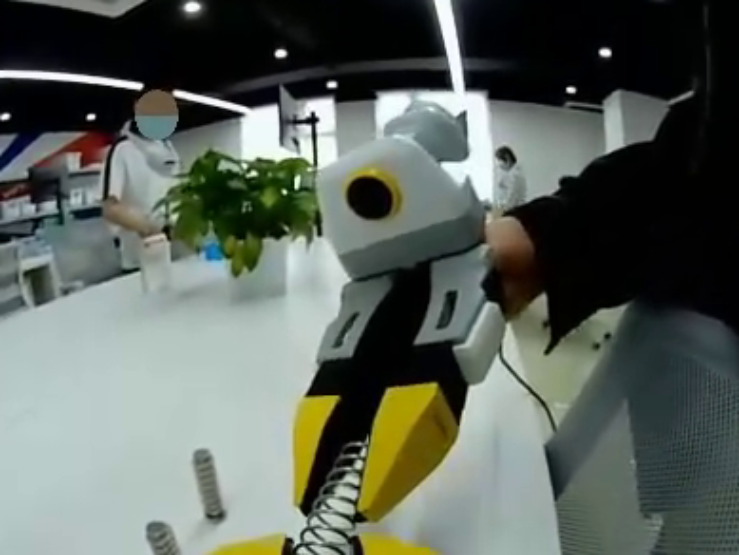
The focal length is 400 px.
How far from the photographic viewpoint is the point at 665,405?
21.8cm

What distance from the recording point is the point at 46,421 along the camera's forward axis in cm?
32.7

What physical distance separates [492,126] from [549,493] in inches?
199.25

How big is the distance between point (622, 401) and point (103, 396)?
0.551 meters

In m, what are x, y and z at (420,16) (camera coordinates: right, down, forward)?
(0.589, -2.732, 3.508)

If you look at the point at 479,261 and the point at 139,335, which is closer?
the point at 479,261

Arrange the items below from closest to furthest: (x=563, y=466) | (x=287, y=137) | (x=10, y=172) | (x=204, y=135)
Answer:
(x=563, y=466) < (x=287, y=137) < (x=10, y=172) < (x=204, y=135)

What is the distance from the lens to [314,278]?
1.030 m

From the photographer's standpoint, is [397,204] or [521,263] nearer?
[397,204]

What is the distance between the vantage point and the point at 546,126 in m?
4.463

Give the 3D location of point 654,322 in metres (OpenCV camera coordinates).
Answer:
(0.224, 0.023, 0.256)

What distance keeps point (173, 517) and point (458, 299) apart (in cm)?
24.6

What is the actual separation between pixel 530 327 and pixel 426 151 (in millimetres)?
3077

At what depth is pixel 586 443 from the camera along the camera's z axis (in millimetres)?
293

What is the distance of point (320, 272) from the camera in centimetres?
111.6

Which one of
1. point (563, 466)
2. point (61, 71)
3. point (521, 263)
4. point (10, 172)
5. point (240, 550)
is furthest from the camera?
point (10, 172)

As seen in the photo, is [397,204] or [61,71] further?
[61,71]

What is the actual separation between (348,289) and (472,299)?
0.266ft

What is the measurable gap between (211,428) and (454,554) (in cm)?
25.5

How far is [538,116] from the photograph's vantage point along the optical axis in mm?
4474

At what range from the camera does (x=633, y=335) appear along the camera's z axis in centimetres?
27.8

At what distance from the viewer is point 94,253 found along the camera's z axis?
2407mm

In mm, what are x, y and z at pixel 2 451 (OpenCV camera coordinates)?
(-383, 162, 258)
